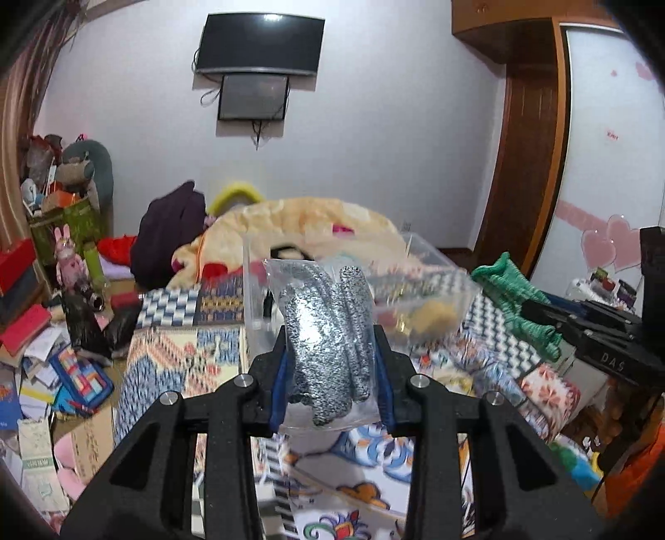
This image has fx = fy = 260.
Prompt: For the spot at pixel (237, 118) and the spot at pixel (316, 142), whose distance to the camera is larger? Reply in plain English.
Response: The spot at pixel (316, 142) is the more distant one.

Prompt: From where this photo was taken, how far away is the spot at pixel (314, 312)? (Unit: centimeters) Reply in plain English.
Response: It's 11 centimeters away.

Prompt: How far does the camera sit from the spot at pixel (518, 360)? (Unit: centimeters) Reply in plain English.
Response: It's roughly 26 centimeters from the lens.

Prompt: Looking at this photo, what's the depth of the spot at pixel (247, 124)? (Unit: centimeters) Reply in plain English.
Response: 130 centimeters or so.

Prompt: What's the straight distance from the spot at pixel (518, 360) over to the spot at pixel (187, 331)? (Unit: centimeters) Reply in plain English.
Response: Estimated: 42 centimeters.

